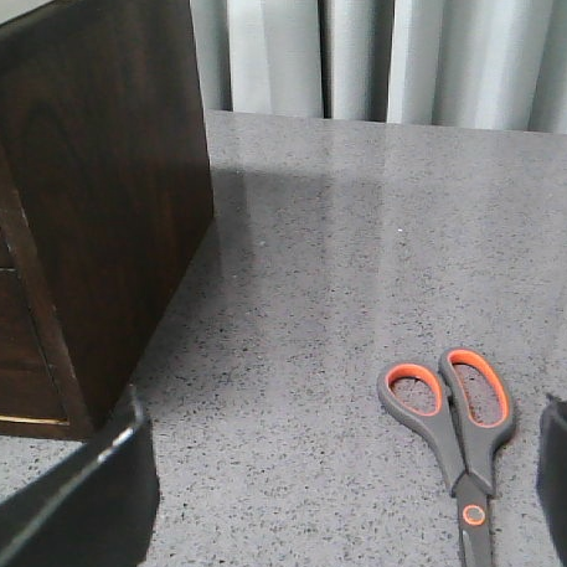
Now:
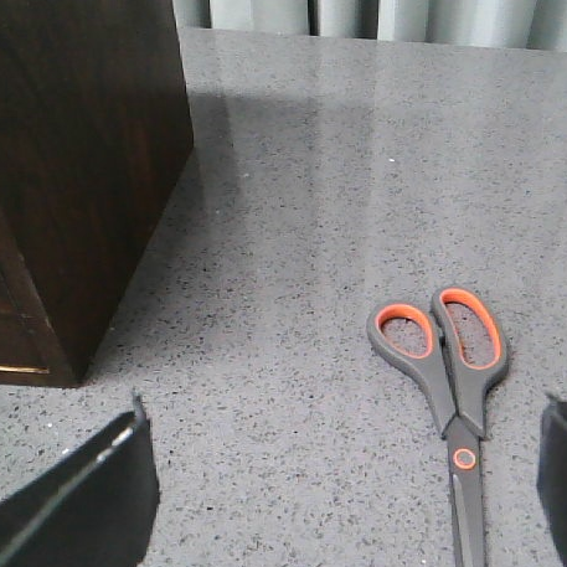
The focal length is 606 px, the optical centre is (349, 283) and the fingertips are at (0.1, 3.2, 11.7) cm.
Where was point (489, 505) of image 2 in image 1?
[499, 563]
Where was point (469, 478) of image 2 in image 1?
[479, 534]
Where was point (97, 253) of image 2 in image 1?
[121, 311]
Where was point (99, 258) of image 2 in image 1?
[123, 316]
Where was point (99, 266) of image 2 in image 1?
[123, 323]
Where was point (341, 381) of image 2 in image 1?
[352, 438]
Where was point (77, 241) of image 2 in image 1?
[104, 297]
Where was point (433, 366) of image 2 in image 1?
[442, 424]
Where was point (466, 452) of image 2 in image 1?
[475, 508]
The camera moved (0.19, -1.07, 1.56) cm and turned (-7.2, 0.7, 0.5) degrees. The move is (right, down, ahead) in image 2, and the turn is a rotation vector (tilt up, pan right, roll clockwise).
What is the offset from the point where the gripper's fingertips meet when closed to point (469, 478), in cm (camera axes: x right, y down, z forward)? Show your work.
Same point in image 1: (479, 534)
Lens distortion: small
With the camera's turn undone = (479, 534) rotated by (7.2, -0.7, -0.5) degrees = (468, 447)
Disparity in y = 447 - 478 = -31 px
Pixels from centre = 447 - 283 = 164 px
Depth = (focal length × move down - pixels from centre × move ahead) / disparity = (606 × (-1.07) - 164 × 1.56) / (-31) = (-648.42 - 255.84) / (-31) = -904.26 / (-31) = 29.2 cm
Right of the camera = (x - centre x) × depth / focal length = (469 - 349) × 29.2 / 606 = 5.8 cm
Down from the camera = (y - centre y) × depth / focal length = (478 - 283) × 29.2 / 606 = 9.4 cm
Offset = (right, down, depth) - fingertips = (5.8, 9.4, 29.2) - (0.1, 3.2, 11.7) = (5.7, 6.2, 17.5) cm
Between the fingers? no
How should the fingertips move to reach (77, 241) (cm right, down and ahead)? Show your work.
Same point in image 1: (104, 297)
Lens distortion: small, but there's too little parallax to triangulate reliably
Depth by eye ≈ 30.9 cm
Right of the camera = (x - centre x) × depth / focal length = (77 - 349) × 30.9 / 606 = -13.9 cm
Down from the camera = (y - centre y) × depth / focal length = (241 - 283) × 30.9 / 606 = -2.1 cm
Offset = (right, down, depth) - fingertips = (-13.9, -2.1, 30.9) - (0.1, 3.2, 11.7) = (-14.0, -5.3, 19.2) cm
Between the fingers? no
